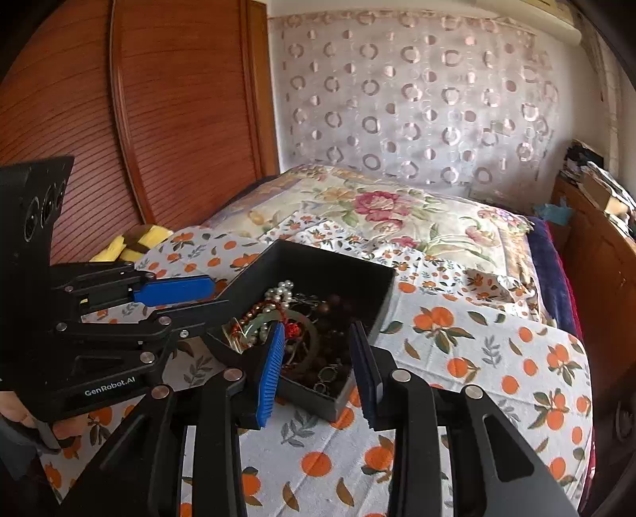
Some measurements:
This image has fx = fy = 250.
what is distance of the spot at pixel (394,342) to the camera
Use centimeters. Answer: 21.4 cm
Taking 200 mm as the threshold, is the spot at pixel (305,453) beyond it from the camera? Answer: no
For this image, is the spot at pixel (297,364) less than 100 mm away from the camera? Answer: no
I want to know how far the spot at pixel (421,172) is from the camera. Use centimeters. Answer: 174.6 cm
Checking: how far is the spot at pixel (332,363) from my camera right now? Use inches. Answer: 7.2 in
